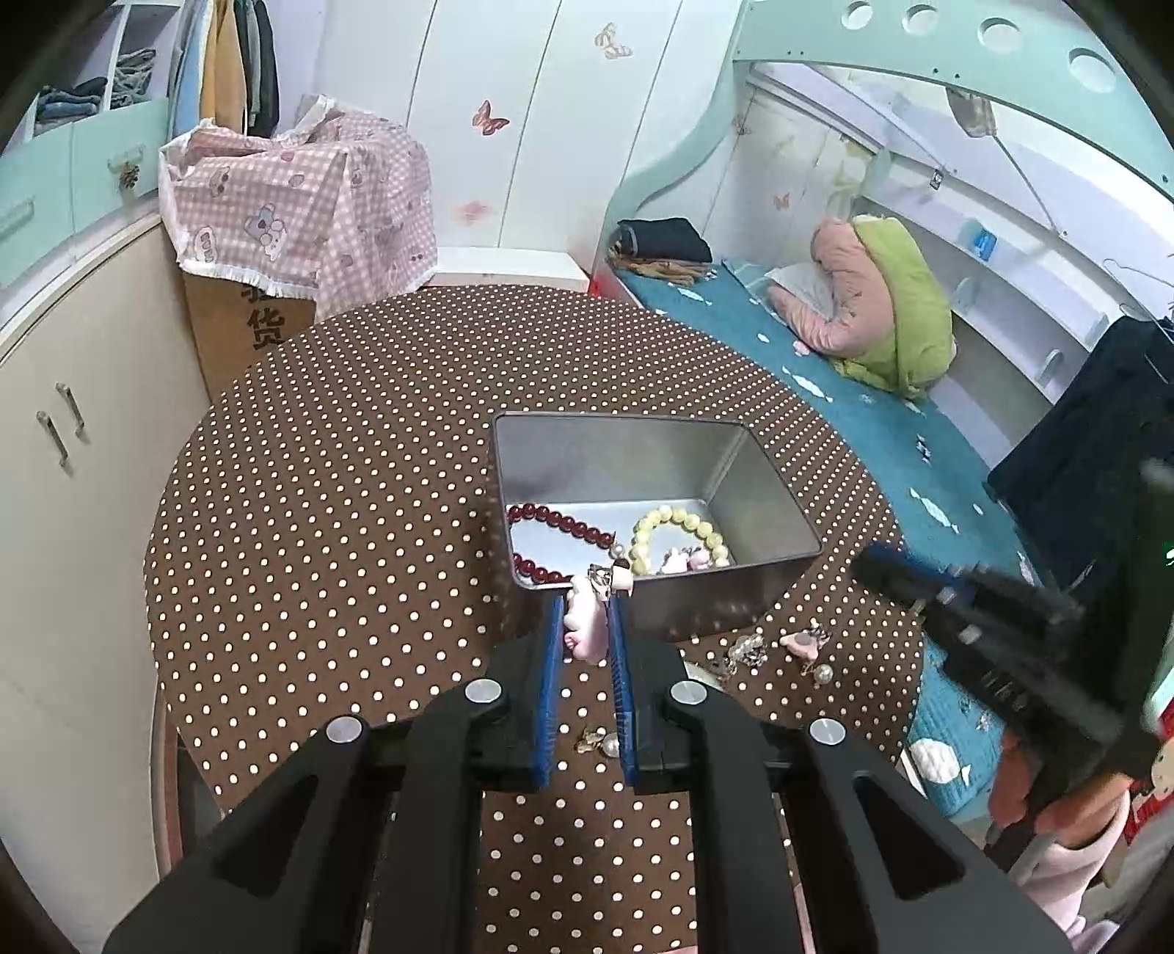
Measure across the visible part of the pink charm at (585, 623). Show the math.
Actual size: about 2.7 cm
Edge pixels: (584, 576), (587, 660)
Apparent size = sqrt((587 - 584)^2 + (660 - 576)^2) = 84 px
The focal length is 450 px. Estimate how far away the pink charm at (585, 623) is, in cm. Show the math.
Distance = focal length * actual size / apparent size = 450 * 2.7 / 84 = 14.5 cm
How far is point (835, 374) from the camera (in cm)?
129.7
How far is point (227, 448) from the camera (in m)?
0.236
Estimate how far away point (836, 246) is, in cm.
126.8
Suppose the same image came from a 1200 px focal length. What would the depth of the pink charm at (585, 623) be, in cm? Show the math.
Distance = focal length * actual size / apparent size = 1200 * 2.7 / 84 = 38.6 cm
